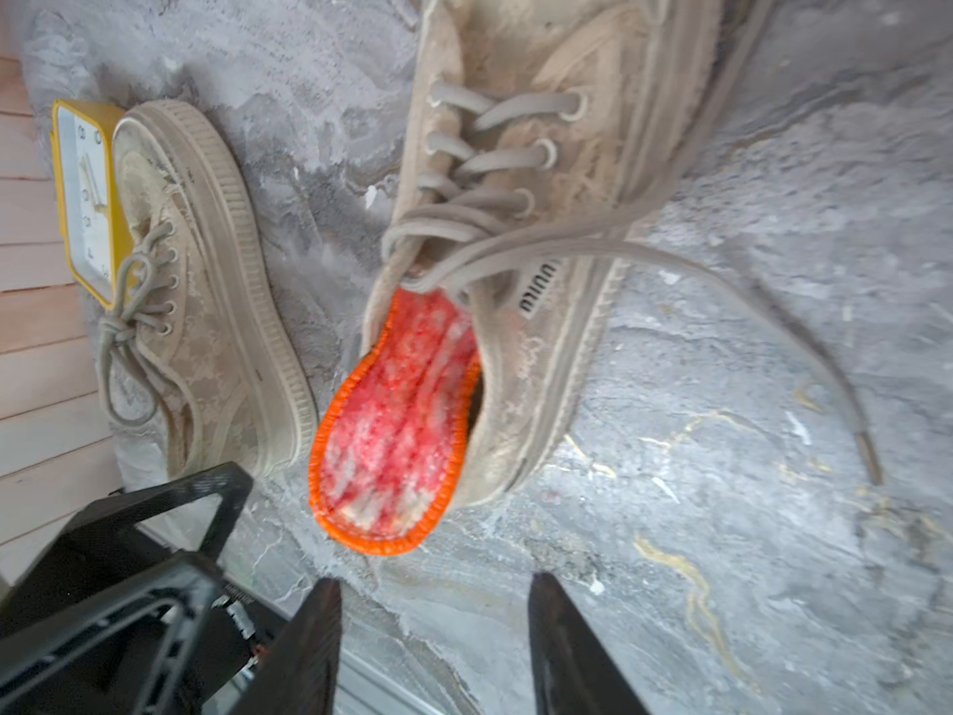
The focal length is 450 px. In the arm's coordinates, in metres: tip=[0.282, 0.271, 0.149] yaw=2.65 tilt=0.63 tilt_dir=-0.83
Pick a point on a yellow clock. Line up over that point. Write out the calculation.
Yellow clock: at (93, 224)
Where the gripper would land: (616, 395)
Gap right in the picture ≈ -0.415 m
Gap up in the picture ≈ 0.063 m
Picture right, in the arm's axes = (cos(yaw), sin(yaw)) = (cos(2.65), sin(2.65)) = (-0.882, 0.472)
Picture up, in the arm's axes = (-sin(yaw), cos(yaw)) = (-0.472, -0.882)
Move = gap right · picture right + gap up · picture up = -0.415 · (-0.882, 0.472) + 0.063 · (-0.472, -0.882) = (0.336, -0.251) m
Goal = tip + move = (0.282, 0.271) + (0.336, -0.251) = (0.618, 0.020) m
Length of the move = √(0.336² + (-0.251)²) = 0.419 m
Lined up before the move (within 0.02 m)? 0.419 ≥ 0.02, so no
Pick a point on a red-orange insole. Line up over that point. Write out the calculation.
Red-orange insole: at (394, 427)
Where the gripper would land: (616, 395)
Gap right in the picture ≈ -0.054 m
Gap up in the picture ≈ 0.004 m
Picture right, in the arm's axes = (cos(yaw), sin(yaw)) = (cos(2.65), sin(2.65)) = (-0.882, 0.472)
Picture up, in the arm's axes = (-sin(yaw), cos(yaw)) = (-0.472, -0.882)
Move = gap right · picture right + gap up · picture up = -0.054 · (-0.882, 0.472) + 0.004 · (-0.472, -0.882) = (0.046, -0.029) m
Goal = tip + move = (0.282, 0.271) + (0.046, -0.029) = (0.328, 0.242) m
Length of the move = √(0.046² + (-0.029)²) = 0.054 m
Lined up before the move (within 0.02 m)? 0.054 ≥ 0.02, so no
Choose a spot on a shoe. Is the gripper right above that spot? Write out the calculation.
Shoe: at (191, 331)
Where the gripper would land: (616, 395)
Gap right in the picture ≈ -0.238 m
Gap up in the picture ≈ 0.005 m
Picture right, in the arm's axes = (cos(yaw), sin(yaw)) = (cos(2.65), sin(2.65)) = (-0.882, 0.472)
Picture up, in the arm's axes = (-sin(yaw), cos(yaw)) = (-0.472, -0.882)
Move = gap right · picture right + gap up · picture up = -0.238 · (-0.882, 0.472) + 0.005 · (-0.472, -0.882) = (0.208, -0.117) m
Goal = tip + move = (0.282, 0.271) + (0.208, -0.117) = (0.490, 0.154) m
Length of the move = √(0.208² + (-0.117)²) = 0.239 m
Lined up (within 0.02 m)? 0.239 ≥ 0.02, so no
